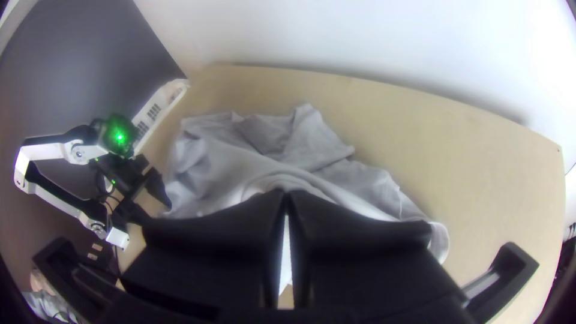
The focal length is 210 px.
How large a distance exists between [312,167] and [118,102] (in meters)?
1.577

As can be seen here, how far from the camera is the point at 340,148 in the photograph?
345 millimetres

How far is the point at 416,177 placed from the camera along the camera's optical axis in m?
0.273

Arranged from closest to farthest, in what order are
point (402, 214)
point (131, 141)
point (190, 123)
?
point (402, 214) < point (131, 141) < point (190, 123)

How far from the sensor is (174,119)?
2.116ft

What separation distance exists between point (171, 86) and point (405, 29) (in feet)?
3.055

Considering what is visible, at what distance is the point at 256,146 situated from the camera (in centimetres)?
40.0

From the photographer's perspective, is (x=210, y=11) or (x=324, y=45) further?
(x=210, y=11)

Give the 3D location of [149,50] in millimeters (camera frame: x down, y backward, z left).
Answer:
(-695, -1257, 1103)

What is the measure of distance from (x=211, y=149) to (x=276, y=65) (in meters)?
0.482

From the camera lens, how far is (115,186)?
0.293 m

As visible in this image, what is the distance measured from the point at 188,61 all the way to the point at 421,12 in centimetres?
137.8

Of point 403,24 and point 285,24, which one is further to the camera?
point 285,24

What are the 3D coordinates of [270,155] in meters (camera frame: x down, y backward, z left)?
(0.033, -0.375, 0.033)

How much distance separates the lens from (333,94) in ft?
1.454

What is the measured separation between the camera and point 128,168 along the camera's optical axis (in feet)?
1.012

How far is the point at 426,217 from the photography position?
0.752 ft

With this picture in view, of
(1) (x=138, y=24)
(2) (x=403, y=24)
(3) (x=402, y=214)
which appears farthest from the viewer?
(1) (x=138, y=24)

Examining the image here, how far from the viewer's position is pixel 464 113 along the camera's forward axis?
29.3cm

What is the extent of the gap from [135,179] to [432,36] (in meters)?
0.700

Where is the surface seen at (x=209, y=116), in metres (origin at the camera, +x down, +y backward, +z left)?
(-0.057, -0.518, 0.211)

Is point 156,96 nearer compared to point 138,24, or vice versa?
point 156,96

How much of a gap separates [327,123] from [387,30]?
0.280 m
